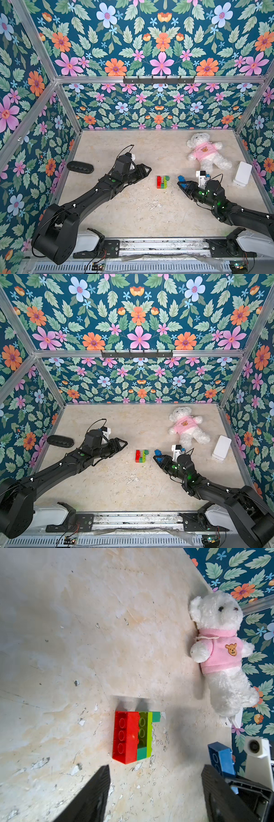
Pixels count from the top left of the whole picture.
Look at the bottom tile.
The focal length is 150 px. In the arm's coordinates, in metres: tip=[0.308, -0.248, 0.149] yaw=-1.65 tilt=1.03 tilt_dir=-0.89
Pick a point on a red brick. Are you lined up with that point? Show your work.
Red brick: pixel (125, 735)
Where the gripper would land, going straight down: (71, 744)
Error right in the picture: about 0.058 m
Error up in the picture: about 0.006 m
Picture right, in the arm's axes = (cos(yaw), sin(yaw)) = (cos(-1.65), sin(-1.65)) = (-0.079, -0.997)
Picture up, in the arm's axes = (-sin(yaw), cos(yaw)) = (0.997, -0.079)
Move = error right * picture right + error up * picture up = 0.058 * (-0.079, -0.997) + 0.006 * (0.997, -0.079) = (0.001, -0.058) m
New position = tip + move = (0.308, -0.248) + (0.001, -0.058) = (0.309, -0.306) m
Length of the move = sqrt(0.001^2 + (-0.058)^2) = 0.058 m
Lined up (within 0.02 m)? 0.058 >= 0.02, so no
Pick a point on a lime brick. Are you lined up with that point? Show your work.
Lime brick: pixel (149, 733)
Where the gripper would land, going straight down: (71, 744)
Error right in the picture: about 0.100 m
Error up in the picture: about 0.005 m
Picture right, in the arm's axes = (cos(yaw), sin(yaw)) = (cos(-1.65), sin(-1.65)) = (-0.079, -0.997)
Picture up, in the arm's axes = (-sin(yaw), cos(yaw)) = (0.997, -0.079)
Move = error right * picture right + error up * picture up = 0.100 * (-0.079, -0.997) + 0.005 * (0.997, -0.079) = (-0.003, -0.100) m
New position = tip + move = (0.308, -0.248) + (-0.003, -0.100) = (0.305, -0.348) m
Length of the move = sqrt((-0.003)^2 + (-0.100)^2) = 0.100 m
Lined up (within 0.02 m)? 0.100 >= 0.02, so no
